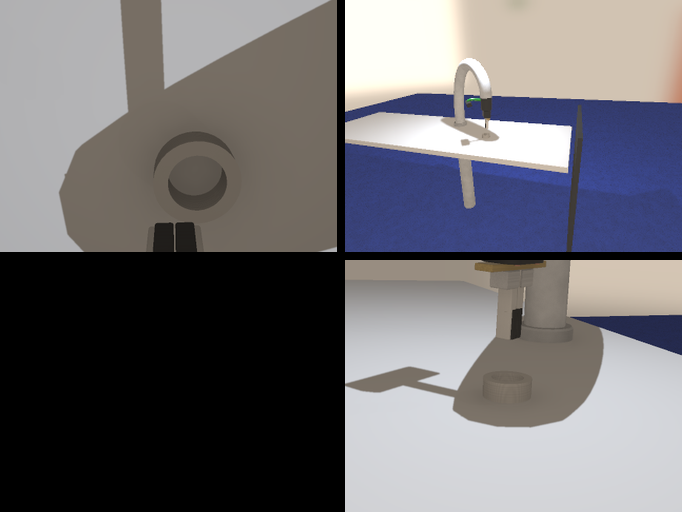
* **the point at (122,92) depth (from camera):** 0.204 m
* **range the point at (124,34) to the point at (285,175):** 0.124 m
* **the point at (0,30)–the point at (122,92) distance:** 0.070 m
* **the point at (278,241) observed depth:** 0.229 m
